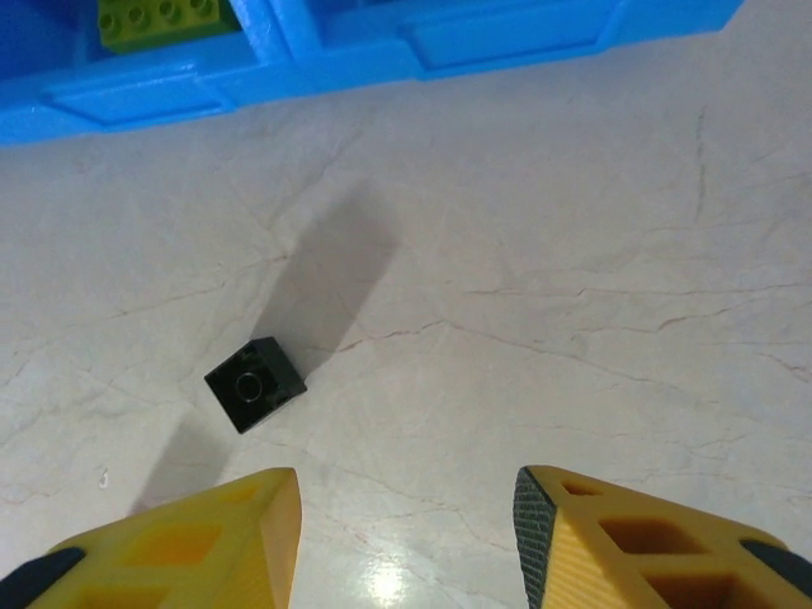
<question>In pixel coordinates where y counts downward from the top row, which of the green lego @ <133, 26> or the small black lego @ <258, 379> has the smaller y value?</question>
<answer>The green lego.</answer>
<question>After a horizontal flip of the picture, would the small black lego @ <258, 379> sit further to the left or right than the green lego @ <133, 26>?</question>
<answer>Left.</answer>
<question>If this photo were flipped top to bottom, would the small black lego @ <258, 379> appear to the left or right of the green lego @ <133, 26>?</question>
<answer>Right.</answer>
